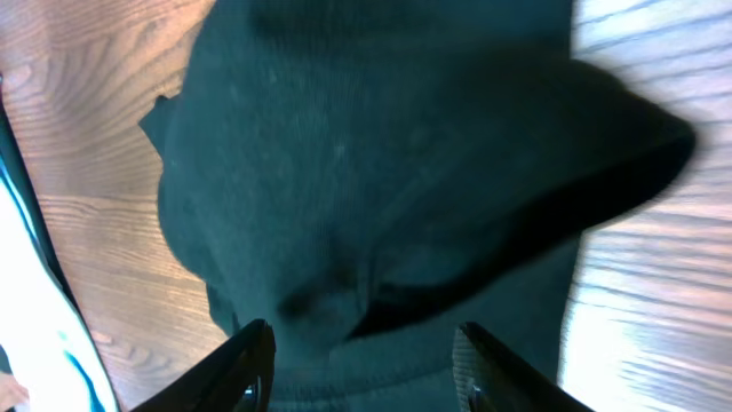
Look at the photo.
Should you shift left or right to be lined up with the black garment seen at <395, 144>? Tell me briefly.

Right.

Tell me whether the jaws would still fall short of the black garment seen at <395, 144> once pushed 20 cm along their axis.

no

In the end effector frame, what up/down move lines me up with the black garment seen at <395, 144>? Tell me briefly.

Offset is 2.4 cm up.

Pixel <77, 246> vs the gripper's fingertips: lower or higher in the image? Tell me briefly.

Pixel <77, 246> is higher in the image.

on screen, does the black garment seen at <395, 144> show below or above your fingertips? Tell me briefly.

The black garment seen at <395, 144> appears above the fingertips in the photo.

